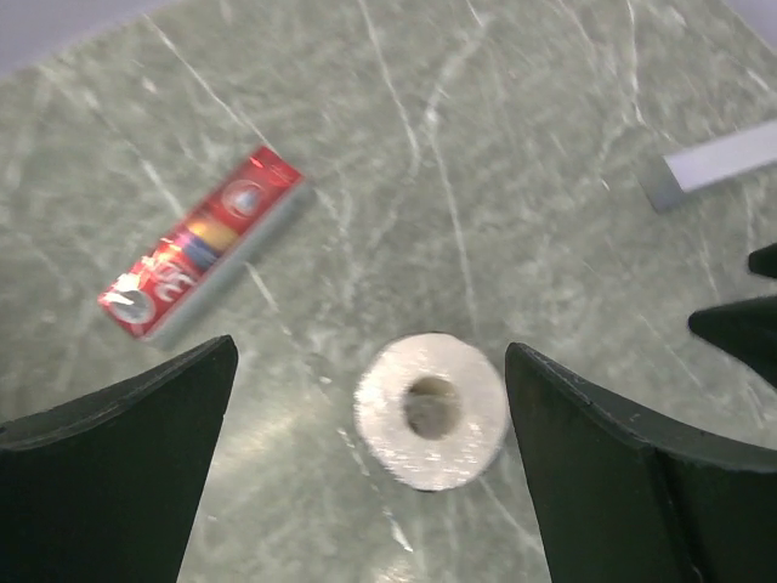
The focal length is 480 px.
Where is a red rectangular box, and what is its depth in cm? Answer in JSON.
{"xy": [152, 300], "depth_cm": 39.3}
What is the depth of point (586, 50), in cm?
51.0
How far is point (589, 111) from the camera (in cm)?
49.0
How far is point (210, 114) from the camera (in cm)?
48.2
